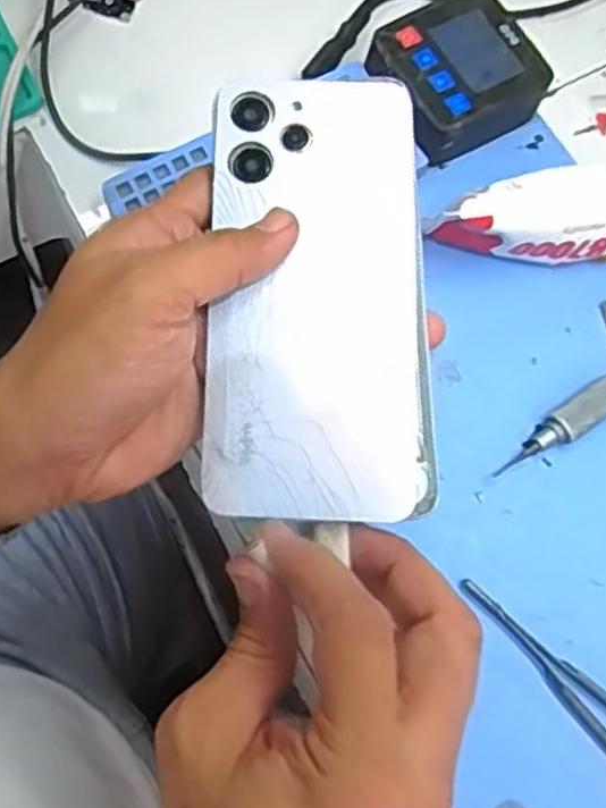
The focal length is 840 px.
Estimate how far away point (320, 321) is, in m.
0.300
